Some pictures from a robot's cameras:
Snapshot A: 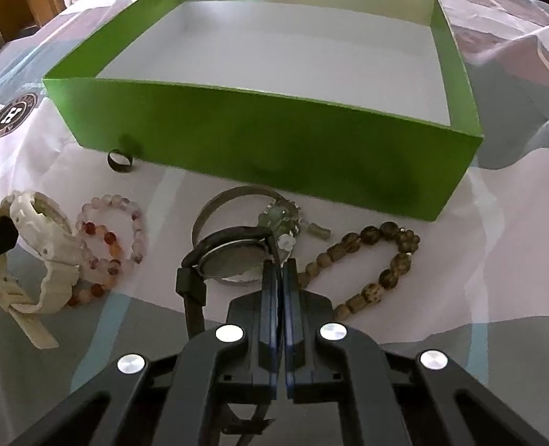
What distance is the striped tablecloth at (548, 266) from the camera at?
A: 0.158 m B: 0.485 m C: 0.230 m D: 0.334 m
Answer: A: 0.158 m
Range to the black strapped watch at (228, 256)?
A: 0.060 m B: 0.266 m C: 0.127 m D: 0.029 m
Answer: C: 0.127 m
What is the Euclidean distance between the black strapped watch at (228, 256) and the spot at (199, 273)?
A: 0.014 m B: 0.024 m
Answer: A: 0.014 m
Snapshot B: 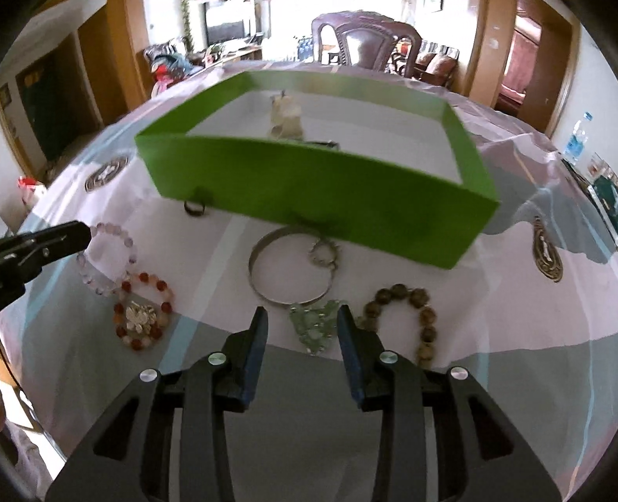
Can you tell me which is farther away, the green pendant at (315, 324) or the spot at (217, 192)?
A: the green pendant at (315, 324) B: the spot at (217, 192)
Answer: B: the spot at (217, 192)
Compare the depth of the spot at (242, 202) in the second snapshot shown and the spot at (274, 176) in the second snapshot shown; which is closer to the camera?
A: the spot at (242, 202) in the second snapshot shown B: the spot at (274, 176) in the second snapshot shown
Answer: B: the spot at (274, 176) in the second snapshot shown
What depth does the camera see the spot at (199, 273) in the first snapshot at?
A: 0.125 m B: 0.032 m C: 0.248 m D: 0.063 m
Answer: A: 0.125 m
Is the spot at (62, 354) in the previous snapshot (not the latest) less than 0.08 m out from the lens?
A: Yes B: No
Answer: B: No
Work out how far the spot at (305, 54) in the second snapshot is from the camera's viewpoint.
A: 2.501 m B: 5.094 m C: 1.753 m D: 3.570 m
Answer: D: 3.570 m
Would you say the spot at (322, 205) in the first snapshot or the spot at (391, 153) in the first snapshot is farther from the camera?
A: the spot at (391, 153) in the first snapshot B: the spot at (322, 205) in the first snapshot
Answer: B: the spot at (322, 205) in the first snapshot
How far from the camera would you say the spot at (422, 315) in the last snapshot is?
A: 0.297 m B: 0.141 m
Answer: B: 0.141 m
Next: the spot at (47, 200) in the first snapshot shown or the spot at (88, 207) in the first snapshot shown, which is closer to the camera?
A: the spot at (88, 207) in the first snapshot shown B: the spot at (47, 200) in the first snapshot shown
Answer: B: the spot at (47, 200) in the first snapshot shown
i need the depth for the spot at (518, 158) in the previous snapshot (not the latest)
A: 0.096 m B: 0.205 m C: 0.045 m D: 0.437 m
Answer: B: 0.205 m
